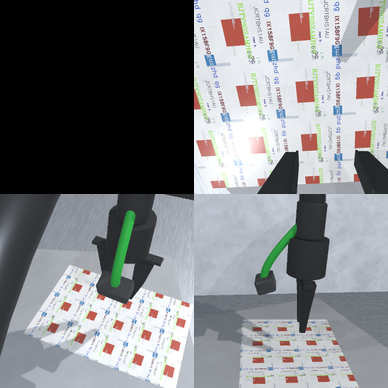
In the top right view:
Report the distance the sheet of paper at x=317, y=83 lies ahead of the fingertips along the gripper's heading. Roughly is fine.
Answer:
~7 cm
